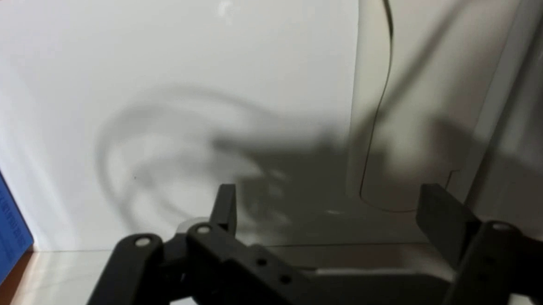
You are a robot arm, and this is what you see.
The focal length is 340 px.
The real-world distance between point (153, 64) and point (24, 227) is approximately 24.3 cm.
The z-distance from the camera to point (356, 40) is 28.4 cm.
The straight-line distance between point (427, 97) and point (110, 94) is 28.2 cm.
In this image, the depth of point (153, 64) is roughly 28.5 cm.
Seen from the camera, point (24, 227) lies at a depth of 36.5 cm.
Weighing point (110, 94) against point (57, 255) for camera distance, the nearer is point (110, 94).
